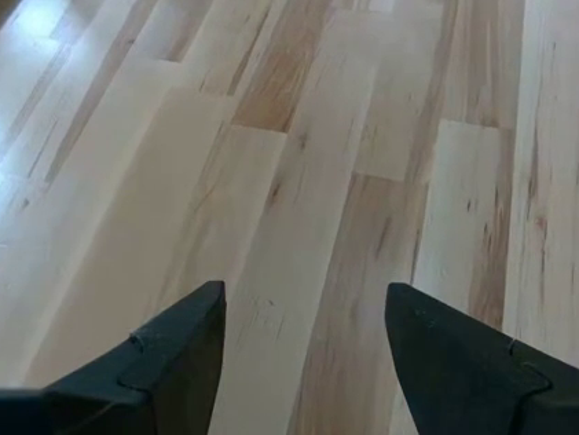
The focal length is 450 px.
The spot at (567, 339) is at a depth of 0.210m.
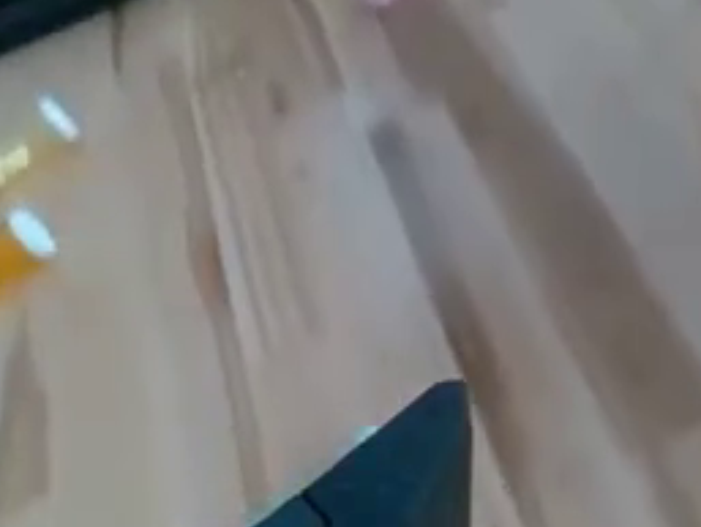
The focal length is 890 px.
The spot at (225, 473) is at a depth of 0.377m.
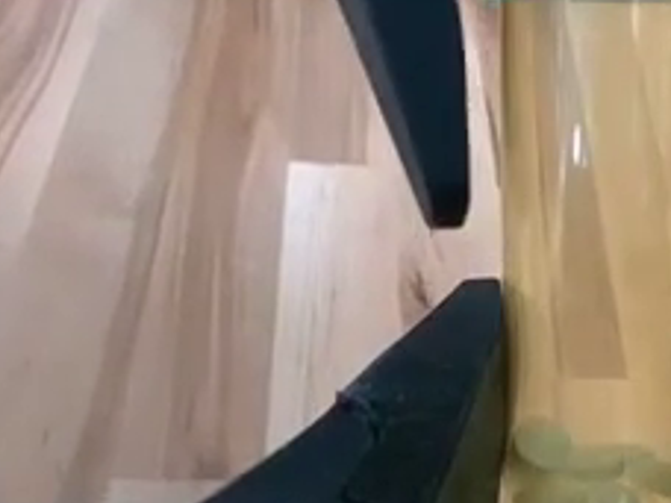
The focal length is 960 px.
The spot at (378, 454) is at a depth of 0.068m.
